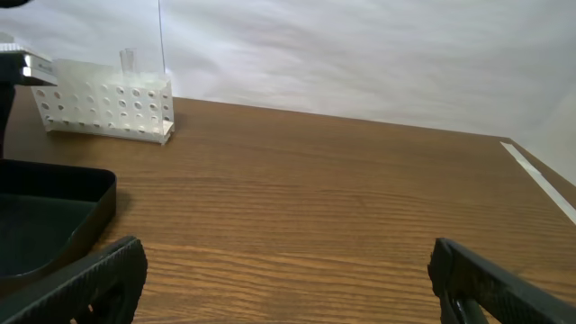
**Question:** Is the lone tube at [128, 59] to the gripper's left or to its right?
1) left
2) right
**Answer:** 1

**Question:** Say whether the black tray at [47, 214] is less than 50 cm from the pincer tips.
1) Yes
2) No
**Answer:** 1

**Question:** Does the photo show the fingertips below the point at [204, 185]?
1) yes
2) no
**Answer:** 1

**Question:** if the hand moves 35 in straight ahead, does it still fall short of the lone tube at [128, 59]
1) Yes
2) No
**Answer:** 2

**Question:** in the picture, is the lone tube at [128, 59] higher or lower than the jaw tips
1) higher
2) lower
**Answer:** 1

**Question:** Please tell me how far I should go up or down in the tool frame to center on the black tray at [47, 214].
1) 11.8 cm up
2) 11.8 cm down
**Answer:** 2

